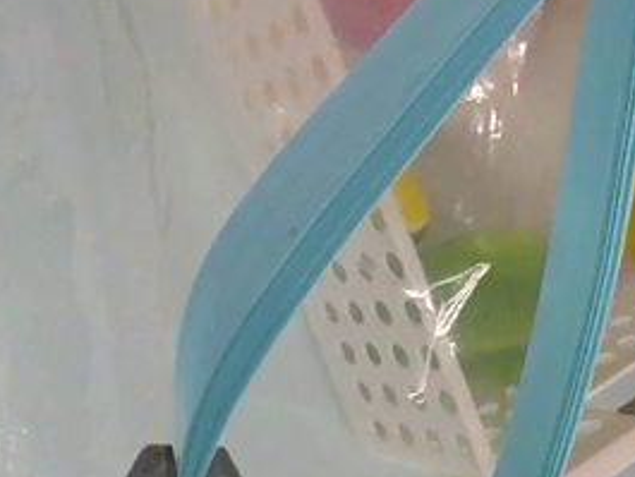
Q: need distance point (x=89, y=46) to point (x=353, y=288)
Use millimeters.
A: About 113 millimeters.
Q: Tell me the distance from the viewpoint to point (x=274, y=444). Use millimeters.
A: About 352 millimeters.
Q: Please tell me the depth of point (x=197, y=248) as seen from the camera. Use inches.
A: About 13.5 inches.
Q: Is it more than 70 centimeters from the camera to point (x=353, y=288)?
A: No.
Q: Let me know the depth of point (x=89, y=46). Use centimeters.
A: About 32.9 centimeters.
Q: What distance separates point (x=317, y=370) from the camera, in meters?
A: About 0.362 meters.
